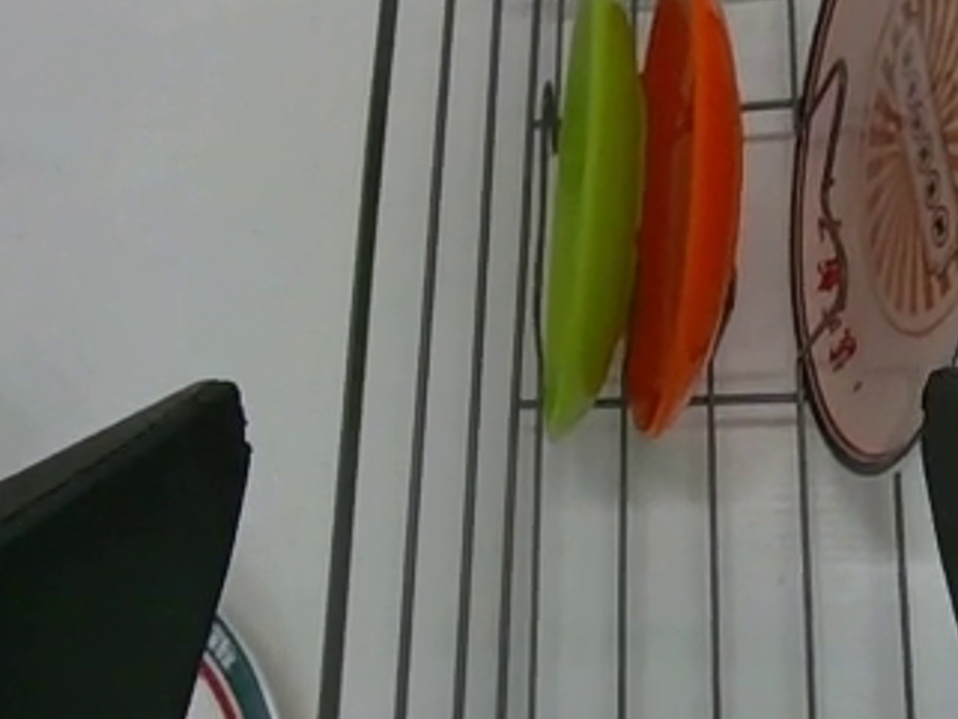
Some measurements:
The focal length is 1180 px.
the orange plate near [693, 117] approach depth from fingertips = 14.0 cm.
L/R of the dish rack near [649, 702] w.r.t. gripper = Right.
the orange plate near [693, 117] side-to-side offset from the jaws = 2.4 cm to the right.
the dish rack depth along approach from the gripper tips = 5.6 cm.
forward gap from the fingertips along the approach axis to the plain lime green plate near [601, 126] = 14.4 cm.
